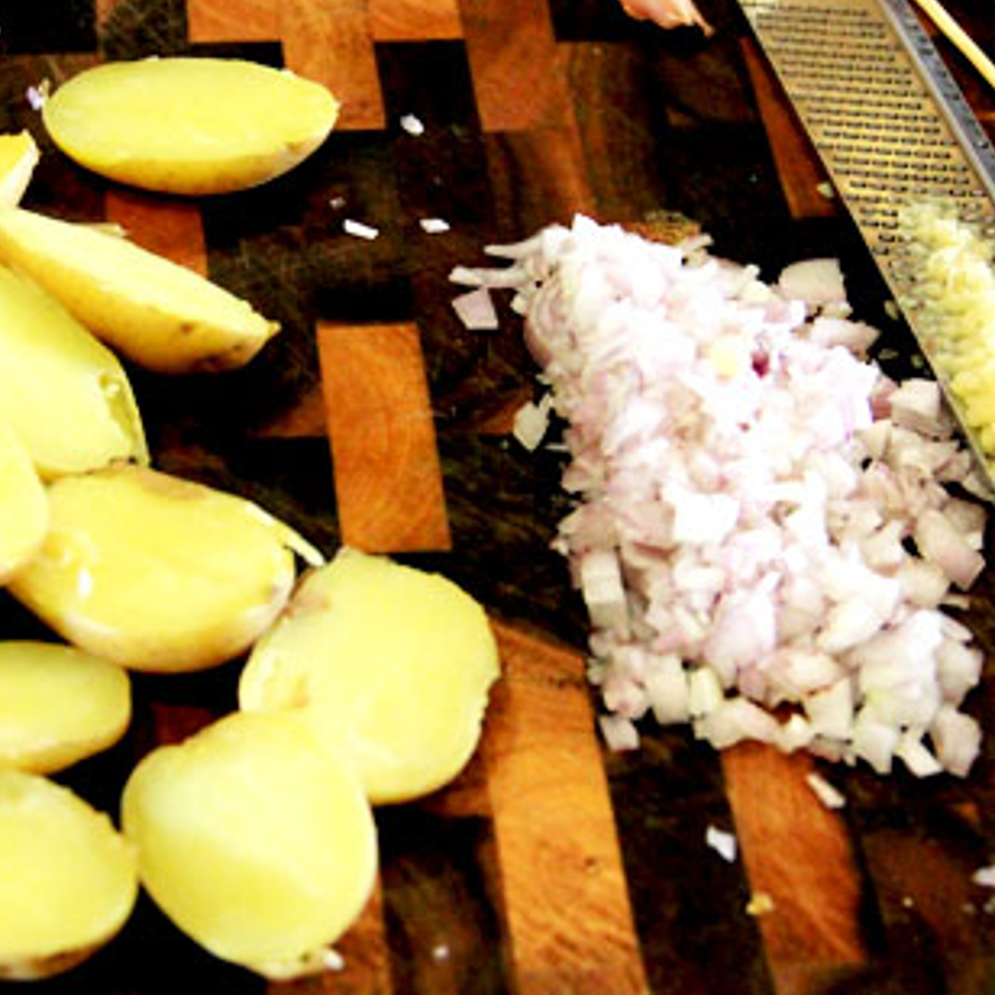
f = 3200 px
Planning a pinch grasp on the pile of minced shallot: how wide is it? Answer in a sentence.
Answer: A gripper closing on the pile of minced shallot needs an opening of about 79 mm.
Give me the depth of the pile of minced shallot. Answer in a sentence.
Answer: From the viewpoint of this photo, the pile of minced shallot is 612 mm away.
